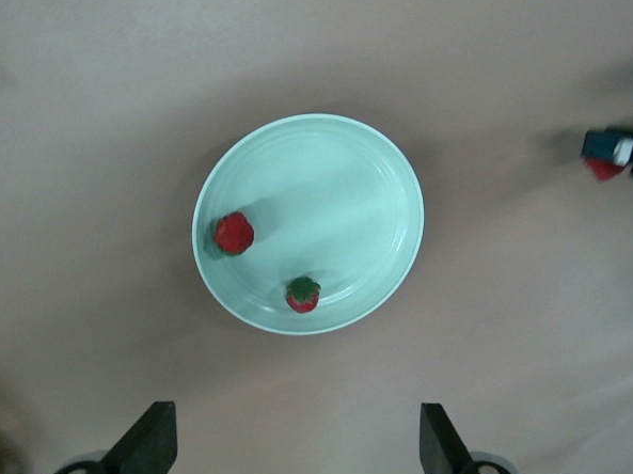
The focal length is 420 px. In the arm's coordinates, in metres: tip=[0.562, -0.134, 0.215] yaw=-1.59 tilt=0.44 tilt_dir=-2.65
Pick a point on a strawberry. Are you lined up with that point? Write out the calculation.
Strawberry: at (233, 235)
Where the gripper would land: (254, 217)
Offset right in the picture ≈ -0.019 m
Offset up in the picture ≈ -0.003 m
Picture right, in the arm's axes = (cos(yaw), sin(yaw)) = (cos(-1.59), sin(-1.59)) = (-0.019, -1.000)
Picture up, in the arm's axes = (-sin(yaw), cos(yaw)) = (1.000, -0.019)
Move = offset right × picture right + offset up × picture up = -0.019 × (-0.019, -1.000) + (-0.003) × (1.000, -0.019) = (-0.003, 0.019) m
Goal = tip + move = (0.562, -0.134) + (-0.003, 0.019) = (0.559, -0.115) m
Distance to move = √((-0.003)² + 0.019²) = 0.019 m
Lined up (within 0.02 m)? 0.019 < 0.02, so yes
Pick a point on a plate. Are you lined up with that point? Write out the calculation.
Plate: at (328, 194)
Where the gripper would land: (254, 217)
Offset right in the picture ≈ 0.065 m
Offset up in the picture ≈ 0.014 m
Picture right, in the arm's axes = (cos(yaw), sin(yaw)) = (cos(-1.59), sin(-1.59)) = (-0.019, -1.000)
Picture up, in the arm's axes = (-sin(yaw), cos(yaw)) = (1.000, -0.019)
Move = offset right × picture right + offset up × picture up = 0.065 × (-0.019, -1.000) + 0.014 × (1.000, -0.019) = (0.013, -0.065) m
Goal = tip + move = (0.562, -0.134) + (0.013, -0.065) = (0.575, -0.199) m
Distance to move = √(0.013² + (-0.065)²) = 0.066 m
Lined up (within 0.02 m)? 0.066 ≥ 0.02, so no
